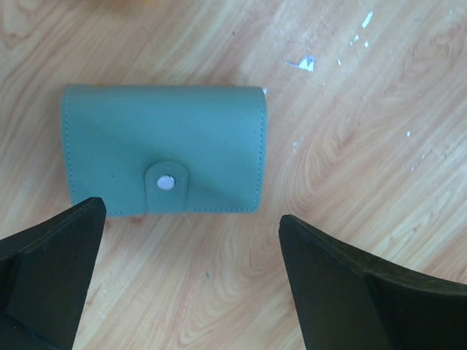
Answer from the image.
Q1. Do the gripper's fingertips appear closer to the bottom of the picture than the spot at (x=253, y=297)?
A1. no

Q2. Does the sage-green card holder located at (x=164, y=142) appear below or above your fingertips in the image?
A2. above

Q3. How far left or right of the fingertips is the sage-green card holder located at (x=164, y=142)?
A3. 1.2 centimetres to the left

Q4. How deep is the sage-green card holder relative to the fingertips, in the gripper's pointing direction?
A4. 3.4 centimetres

